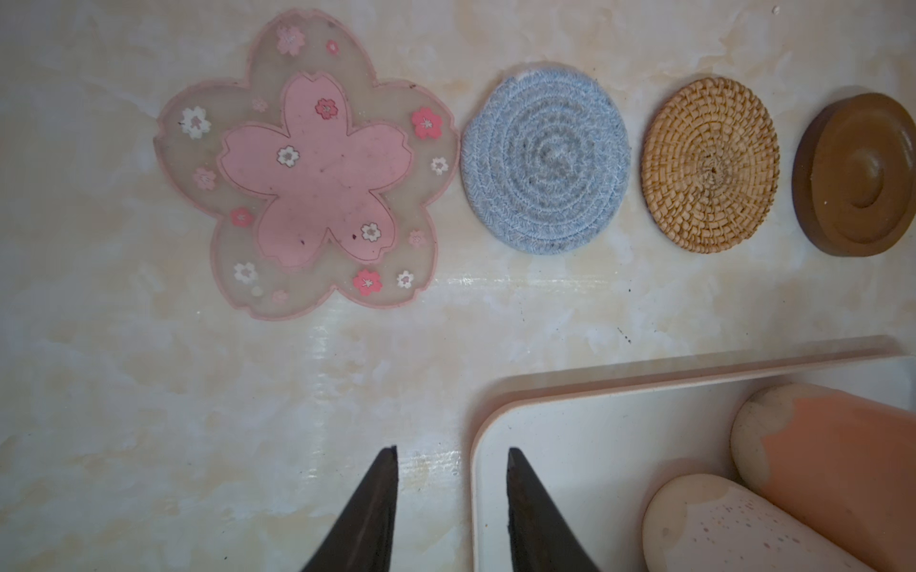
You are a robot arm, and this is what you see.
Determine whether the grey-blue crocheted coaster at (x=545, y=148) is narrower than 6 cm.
No
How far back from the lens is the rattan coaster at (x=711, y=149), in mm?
214 mm
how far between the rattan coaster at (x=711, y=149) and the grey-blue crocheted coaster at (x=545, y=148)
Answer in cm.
11.9 cm
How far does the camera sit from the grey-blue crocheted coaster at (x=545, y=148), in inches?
7.6 in
